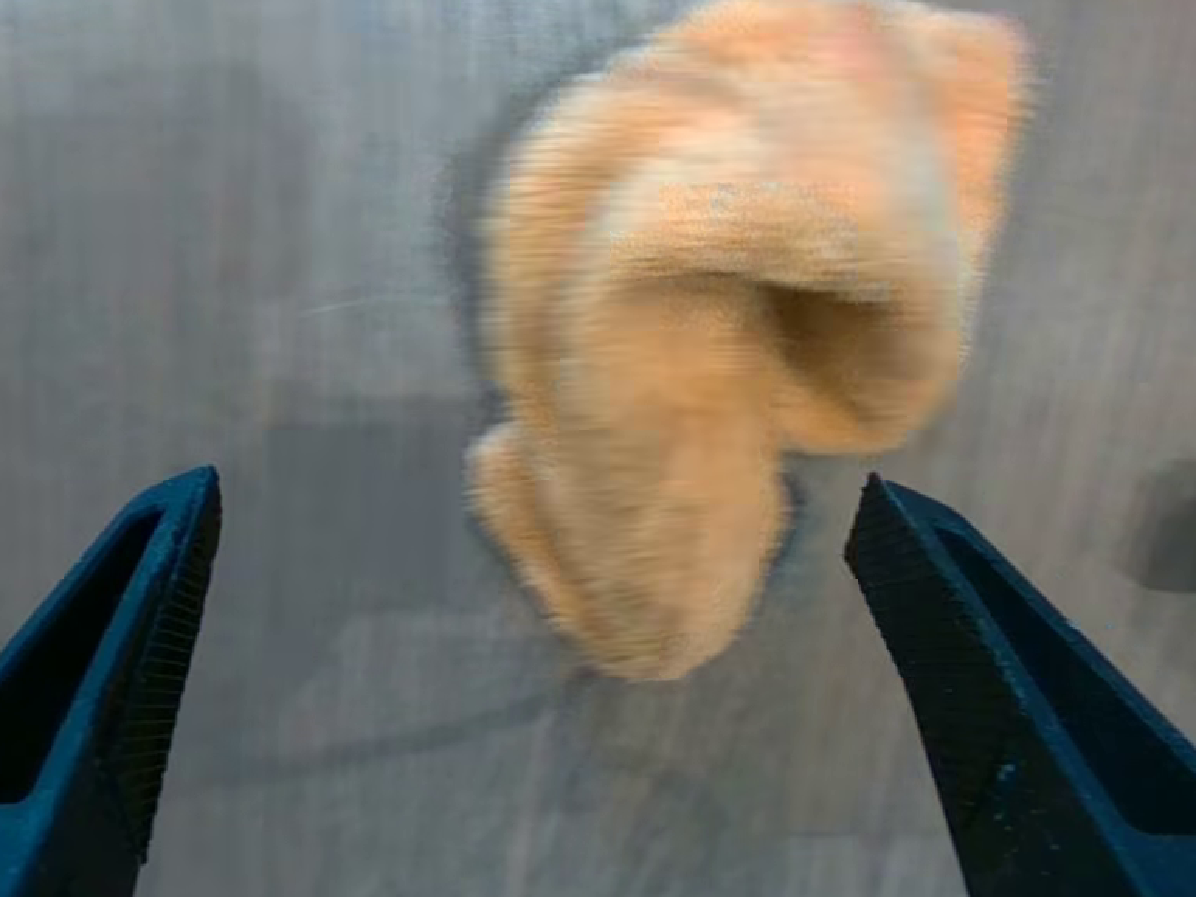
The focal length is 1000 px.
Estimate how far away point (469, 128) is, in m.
0.21
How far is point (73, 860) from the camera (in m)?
0.08
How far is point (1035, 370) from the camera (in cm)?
23.5
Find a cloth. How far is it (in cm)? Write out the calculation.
Location: (723, 325)
Edge pixels: (482, 273), (956, 380)
Span in the image = sqrt((956 - 482)**2 + (380 - 273)**2) = 486 px
True span ~ 9.8 cm
Distance from the camera = focal length * true span / span in the image = 1000 * 9.8 / 486 = 20.2 cm
